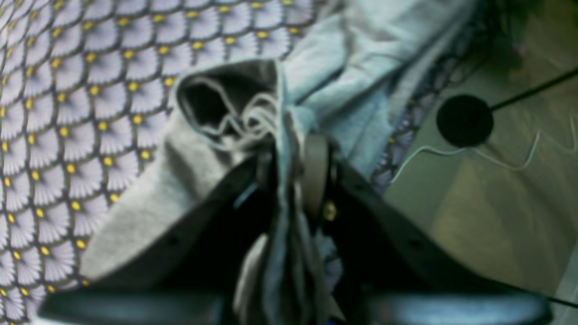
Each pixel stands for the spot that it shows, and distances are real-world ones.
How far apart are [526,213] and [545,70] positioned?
57.8 centimetres

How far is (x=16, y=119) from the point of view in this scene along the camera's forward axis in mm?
179

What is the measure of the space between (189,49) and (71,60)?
0.094 m

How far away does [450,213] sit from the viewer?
867 mm

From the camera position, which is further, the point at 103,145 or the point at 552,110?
the point at 552,110

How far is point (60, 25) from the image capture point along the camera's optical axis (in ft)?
0.645

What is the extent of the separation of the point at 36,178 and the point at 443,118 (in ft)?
3.500

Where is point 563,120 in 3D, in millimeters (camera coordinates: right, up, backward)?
(1059, 175, -941)

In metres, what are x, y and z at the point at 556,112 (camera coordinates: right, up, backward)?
(1.031, 0.207, -0.943)

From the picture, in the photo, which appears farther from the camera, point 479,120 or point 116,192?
point 479,120

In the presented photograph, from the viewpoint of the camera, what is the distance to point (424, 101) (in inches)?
7.53

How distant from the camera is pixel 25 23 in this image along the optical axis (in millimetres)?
201

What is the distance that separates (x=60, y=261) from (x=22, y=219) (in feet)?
0.136

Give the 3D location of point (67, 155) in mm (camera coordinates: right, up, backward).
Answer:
(-167, 7, -179)

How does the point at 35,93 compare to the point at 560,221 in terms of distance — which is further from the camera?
the point at 560,221

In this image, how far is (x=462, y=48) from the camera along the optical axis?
19.9 cm

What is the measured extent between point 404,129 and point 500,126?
40.16 inches

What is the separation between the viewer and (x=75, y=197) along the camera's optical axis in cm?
17.5

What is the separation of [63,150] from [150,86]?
0.257ft

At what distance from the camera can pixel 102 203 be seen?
0.176 meters

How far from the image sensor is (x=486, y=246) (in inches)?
33.75
